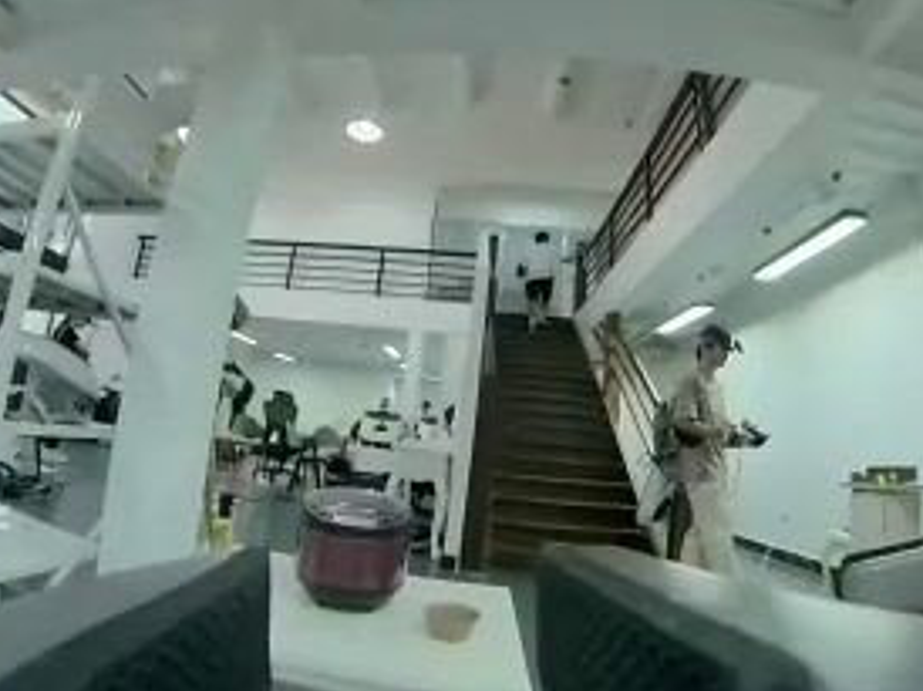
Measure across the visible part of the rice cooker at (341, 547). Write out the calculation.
Real size ≈ 22.1 cm
Opposite edges: (297, 542), (404, 555)
Apparent size = √((404 - 297)² + (555 - 542)²) = 108 px
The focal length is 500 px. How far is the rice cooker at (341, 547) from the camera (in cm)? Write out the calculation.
Depth = focal length × real size / apparent size = 500 × 22.1 / 108 = 102.3 cm
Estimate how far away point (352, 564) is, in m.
0.94
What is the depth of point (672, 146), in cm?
396.4
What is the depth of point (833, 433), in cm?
295.4
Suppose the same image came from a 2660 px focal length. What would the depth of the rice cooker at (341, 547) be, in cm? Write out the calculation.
Depth = focal length × real size / apparent size = 2660 × 22.1 / 108 = 544.3 cm
